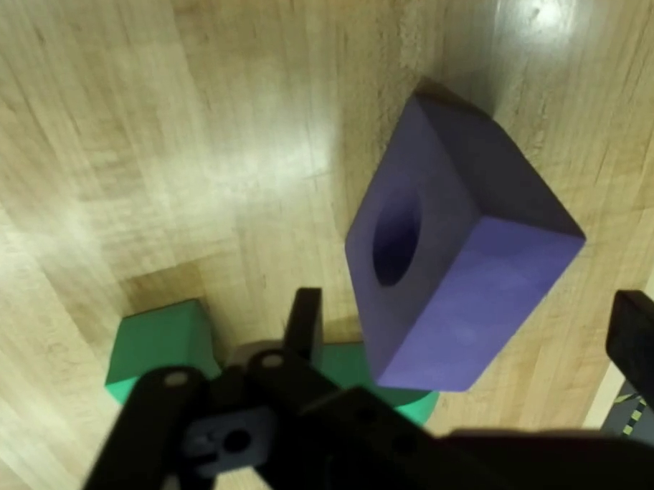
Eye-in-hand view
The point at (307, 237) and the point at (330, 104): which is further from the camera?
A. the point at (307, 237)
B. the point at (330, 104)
A. the point at (307, 237)
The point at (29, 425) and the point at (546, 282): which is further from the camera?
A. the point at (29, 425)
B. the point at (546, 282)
A. the point at (29, 425)
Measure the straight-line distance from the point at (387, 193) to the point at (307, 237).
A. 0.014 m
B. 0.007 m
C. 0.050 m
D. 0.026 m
C. 0.050 m
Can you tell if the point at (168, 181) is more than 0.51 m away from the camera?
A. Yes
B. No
B. No
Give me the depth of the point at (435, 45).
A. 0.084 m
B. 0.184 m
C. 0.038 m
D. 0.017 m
B. 0.184 m
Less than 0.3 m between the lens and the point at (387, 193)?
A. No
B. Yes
B. Yes
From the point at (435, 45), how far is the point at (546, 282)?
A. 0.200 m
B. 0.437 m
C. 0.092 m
C. 0.092 m
